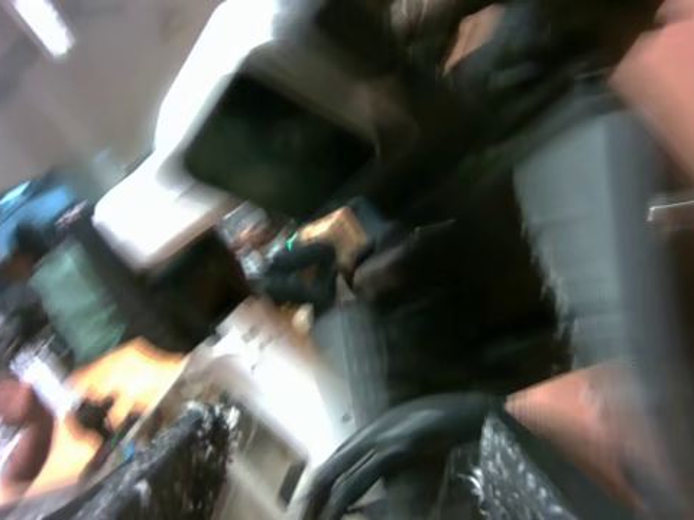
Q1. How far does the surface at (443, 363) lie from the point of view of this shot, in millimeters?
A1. 141 mm.

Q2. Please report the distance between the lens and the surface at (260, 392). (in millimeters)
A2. 373 mm.

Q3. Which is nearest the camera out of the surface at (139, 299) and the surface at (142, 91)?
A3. The surface at (139, 299).

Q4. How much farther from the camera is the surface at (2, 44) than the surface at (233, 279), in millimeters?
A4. 2471 mm.

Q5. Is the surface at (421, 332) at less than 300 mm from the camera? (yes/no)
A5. Yes.

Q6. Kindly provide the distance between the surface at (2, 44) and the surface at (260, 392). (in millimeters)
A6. 3476 mm.

